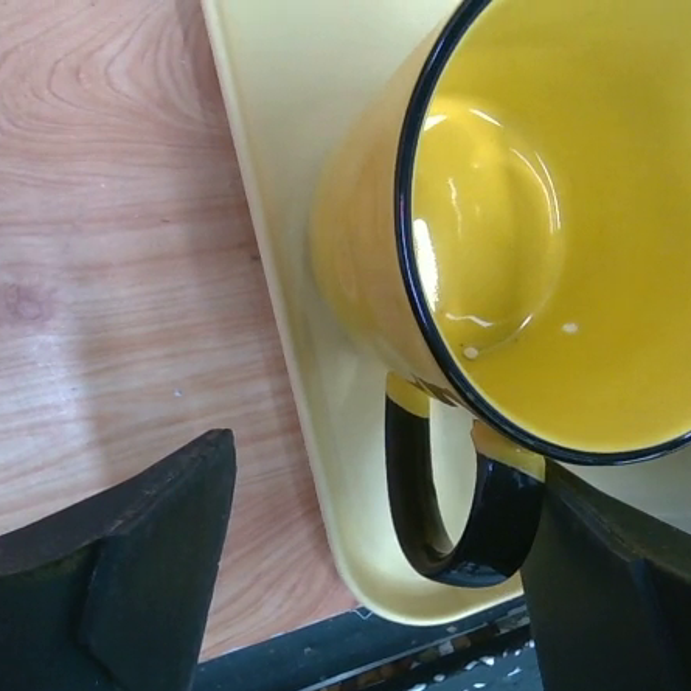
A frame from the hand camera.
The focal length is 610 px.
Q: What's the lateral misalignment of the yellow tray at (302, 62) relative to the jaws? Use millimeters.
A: 20 millimeters left to line up with the yellow tray at (302, 62).
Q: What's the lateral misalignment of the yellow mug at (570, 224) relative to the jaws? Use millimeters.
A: 54 millimeters right to line up with the yellow mug at (570, 224).
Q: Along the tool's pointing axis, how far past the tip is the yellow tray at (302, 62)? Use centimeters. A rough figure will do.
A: 9 centimeters ahead.
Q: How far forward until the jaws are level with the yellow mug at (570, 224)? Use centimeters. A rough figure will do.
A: 6 centimeters in the pointing direction.
